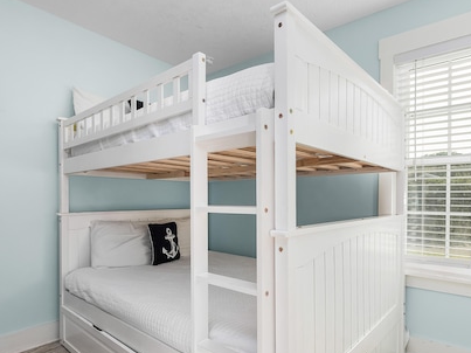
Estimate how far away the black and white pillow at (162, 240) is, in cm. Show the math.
Opposite edges: (162, 223), (167, 263)
Physical size ≈ 32.2 cm
Apparent size = √((167 − 162)² + (263 − 223)²) = 40 px
Focal length ≈ 310 px
Depth = focal length × physical size / apparent size = 310 × 32.2 / 40 = 249.6 cm
